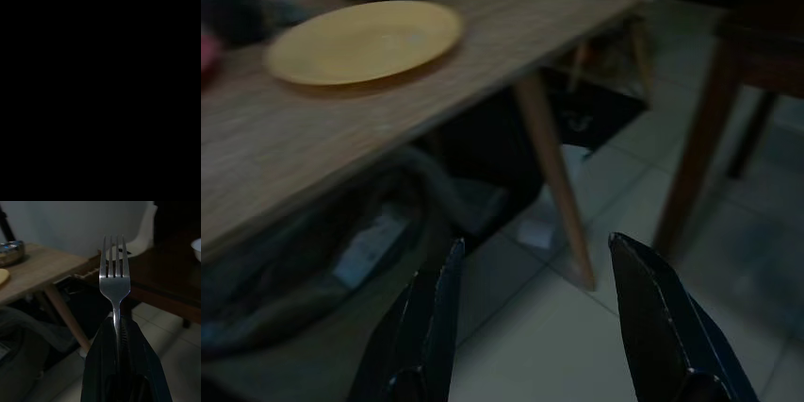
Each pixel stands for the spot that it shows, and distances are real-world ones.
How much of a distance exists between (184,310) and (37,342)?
29.87 inches

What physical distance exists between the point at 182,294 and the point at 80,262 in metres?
0.325

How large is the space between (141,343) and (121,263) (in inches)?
3.09

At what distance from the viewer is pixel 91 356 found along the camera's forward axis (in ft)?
0.245

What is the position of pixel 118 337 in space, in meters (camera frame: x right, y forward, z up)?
(0.009, 0.087, -0.018)

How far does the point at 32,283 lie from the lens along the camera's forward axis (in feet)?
1.556

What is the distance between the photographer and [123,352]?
81 mm

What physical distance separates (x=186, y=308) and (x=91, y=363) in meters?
0.346

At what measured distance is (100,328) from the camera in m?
0.089

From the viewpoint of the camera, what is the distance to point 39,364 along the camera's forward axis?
0.895 m

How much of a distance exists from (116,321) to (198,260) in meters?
0.493

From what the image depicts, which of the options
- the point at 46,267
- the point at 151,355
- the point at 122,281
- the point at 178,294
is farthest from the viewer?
the point at 46,267

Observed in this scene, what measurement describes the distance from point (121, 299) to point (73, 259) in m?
0.512

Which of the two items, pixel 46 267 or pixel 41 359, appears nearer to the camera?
pixel 46 267

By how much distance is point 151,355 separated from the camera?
73mm

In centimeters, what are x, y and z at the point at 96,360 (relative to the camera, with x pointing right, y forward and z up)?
(-0.2, 7.1, -2.5)

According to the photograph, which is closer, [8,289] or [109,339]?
[109,339]

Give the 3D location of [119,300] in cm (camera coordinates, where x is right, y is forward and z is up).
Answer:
(1.3, 11.2, 0.0)

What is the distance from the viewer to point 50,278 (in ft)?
1.603

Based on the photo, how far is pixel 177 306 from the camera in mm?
377

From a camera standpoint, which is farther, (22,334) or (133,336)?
(22,334)

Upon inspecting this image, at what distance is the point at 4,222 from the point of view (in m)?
0.994

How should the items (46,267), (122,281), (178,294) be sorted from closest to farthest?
(122,281) → (178,294) → (46,267)
